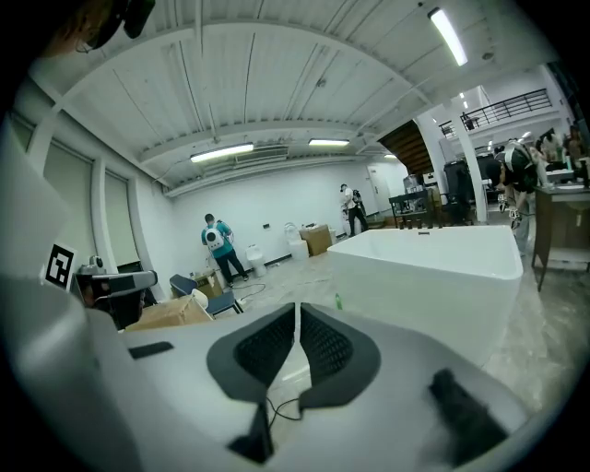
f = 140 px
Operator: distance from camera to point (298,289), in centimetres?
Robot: 198.1 centimetres
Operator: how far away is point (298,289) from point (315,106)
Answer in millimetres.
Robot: 3288 millimetres
